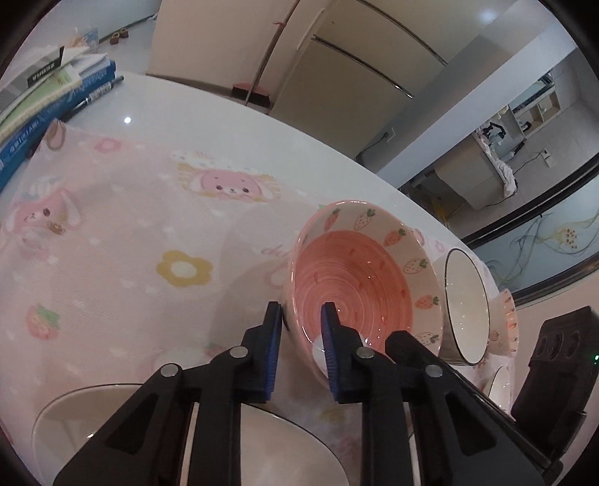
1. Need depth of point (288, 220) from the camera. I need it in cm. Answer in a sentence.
Along the camera's viewing axis, point (288, 220) is 18.5 cm out.
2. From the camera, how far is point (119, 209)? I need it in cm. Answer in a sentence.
From where the picture was taken, point (119, 209) is about 12.3 cm away.
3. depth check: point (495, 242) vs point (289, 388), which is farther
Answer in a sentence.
In terms of distance to the camera, between point (495, 242) and point (289, 388) the larger belongs to point (495, 242).
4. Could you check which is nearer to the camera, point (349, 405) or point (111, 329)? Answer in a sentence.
In the depth comparison of point (349, 405) and point (111, 329), the closer one is point (111, 329).
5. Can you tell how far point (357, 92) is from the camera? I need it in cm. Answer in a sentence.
Relative to the camera, point (357, 92) sits at a depth of 79.5 cm.
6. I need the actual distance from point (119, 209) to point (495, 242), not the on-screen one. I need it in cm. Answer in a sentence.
A string stretched from point (119, 209) to point (495, 242) would measure 236.6 cm.
